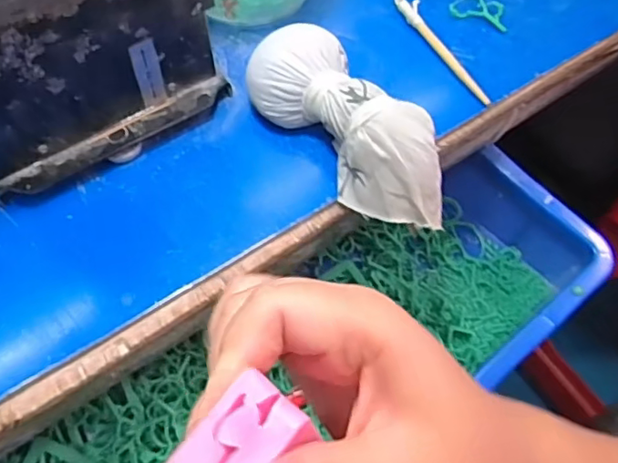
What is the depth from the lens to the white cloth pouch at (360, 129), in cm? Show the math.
Opposite edges: (250, 56), (441, 215)
Physical size parallel to the image plane ≈ 14.5 cm
Apparent size = √((441 - 250)² + (215 - 56)²) = 249 px
Focal length ≈ 570 px
Depth = focal length × physical size / apparent size = 570 × 14.5 / 249 = 33.2 cm
